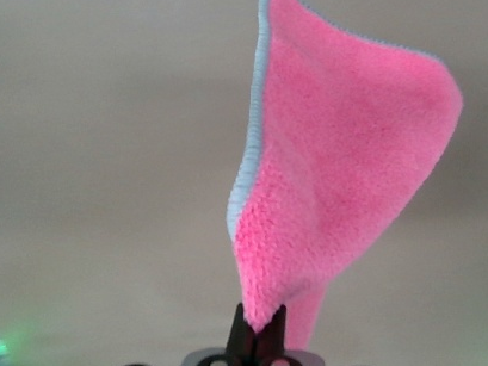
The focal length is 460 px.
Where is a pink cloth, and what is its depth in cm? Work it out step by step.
Pixel: (353, 113)
Edges: (240, 281), (364, 38)
Size in the image = sqrt((364 - 240)**2 + (281 - 38)**2) = 273 px
Real size ~ 9.9 cm
Distance from the camera = focal length * real size / size in the image = 460 * 9.9 / 273 = 16.7 cm
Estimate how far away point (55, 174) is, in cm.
63.8
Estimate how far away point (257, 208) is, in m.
0.15
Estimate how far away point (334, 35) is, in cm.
17.5
